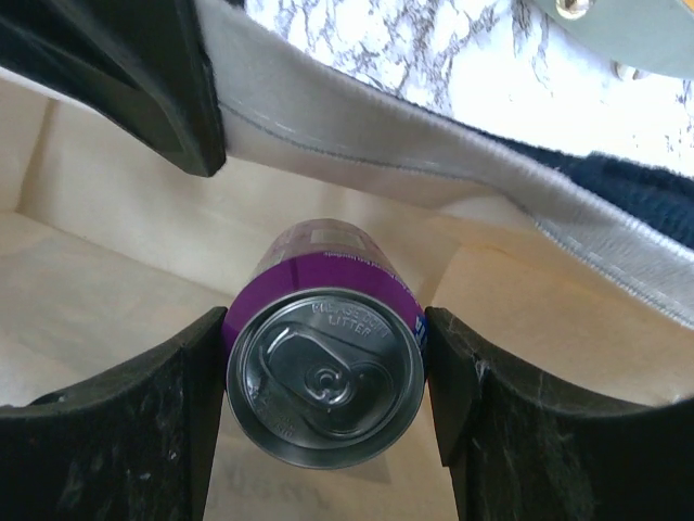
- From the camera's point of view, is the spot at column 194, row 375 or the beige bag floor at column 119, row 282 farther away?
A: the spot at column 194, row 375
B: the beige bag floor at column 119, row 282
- B
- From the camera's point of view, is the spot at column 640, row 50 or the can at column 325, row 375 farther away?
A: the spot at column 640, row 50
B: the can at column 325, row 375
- A
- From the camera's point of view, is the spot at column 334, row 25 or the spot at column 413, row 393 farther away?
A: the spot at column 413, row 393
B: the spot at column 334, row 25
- B
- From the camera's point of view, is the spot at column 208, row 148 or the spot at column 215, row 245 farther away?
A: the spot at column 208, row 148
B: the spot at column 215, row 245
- B
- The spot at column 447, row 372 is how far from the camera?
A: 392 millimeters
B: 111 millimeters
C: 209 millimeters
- B
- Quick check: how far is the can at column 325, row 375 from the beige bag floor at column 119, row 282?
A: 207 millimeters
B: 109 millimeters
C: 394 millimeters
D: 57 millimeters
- A
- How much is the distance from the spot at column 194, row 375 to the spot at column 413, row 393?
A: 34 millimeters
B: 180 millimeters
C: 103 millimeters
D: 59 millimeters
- D
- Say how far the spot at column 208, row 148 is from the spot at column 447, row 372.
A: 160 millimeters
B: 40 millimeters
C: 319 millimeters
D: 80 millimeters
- D
